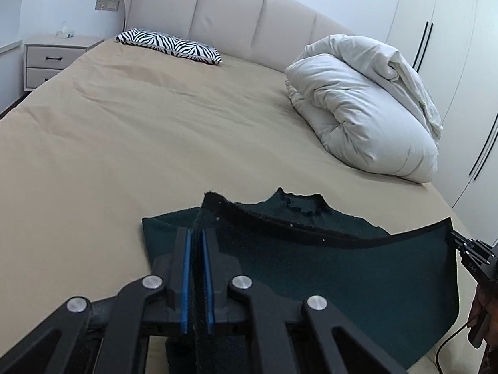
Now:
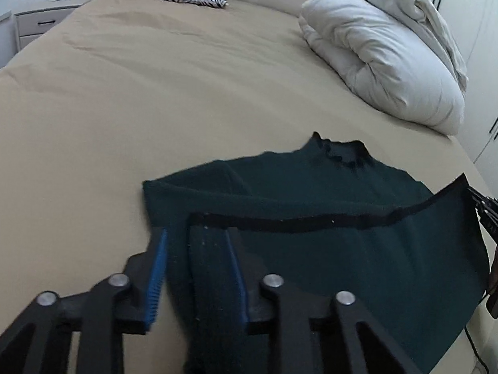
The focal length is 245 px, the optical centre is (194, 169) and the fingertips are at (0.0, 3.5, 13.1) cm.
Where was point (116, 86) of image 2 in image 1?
[121, 141]
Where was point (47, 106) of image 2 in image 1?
[65, 149]
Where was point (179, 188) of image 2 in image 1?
[171, 226]
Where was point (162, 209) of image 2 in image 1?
[157, 242]
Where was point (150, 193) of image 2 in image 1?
[148, 227]
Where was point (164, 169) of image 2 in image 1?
[159, 210]
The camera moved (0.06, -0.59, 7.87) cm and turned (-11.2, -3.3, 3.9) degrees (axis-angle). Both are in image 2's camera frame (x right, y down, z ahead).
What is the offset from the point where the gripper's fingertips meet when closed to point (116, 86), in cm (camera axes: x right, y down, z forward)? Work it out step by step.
Same point in image 1: (121, 141)
Lens distortion: too large to triangulate
Estimated depth ≈ 30.5 cm
Right of the camera ≈ -10.5 cm
Down from the camera ≈ -11.2 cm
Offset = (right, down, depth) - fingertips = (-10.5, -11.2, 30.5) - (0.0, 3.5, 13.1) = (-10.5, -14.7, 17.4) cm
If I closed now, would that point be between the fingertips? no
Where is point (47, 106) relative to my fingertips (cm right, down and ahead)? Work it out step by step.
Same point in image 1: (65, 149)
Lens distortion: too large to triangulate
Estimated depth ≈ 25.7 cm
Right of the camera ≈ -18.2 cm
Down from the camera ≈ -7.9 cm
Offset = (right, down, depth) - fingertips = (-18.2, -7.9, 25.7) - (0.0, 3.5, 13.1) = (-18.2, -11.4, 12.6) cm
If I closed now, would that point be between the fingertips? no
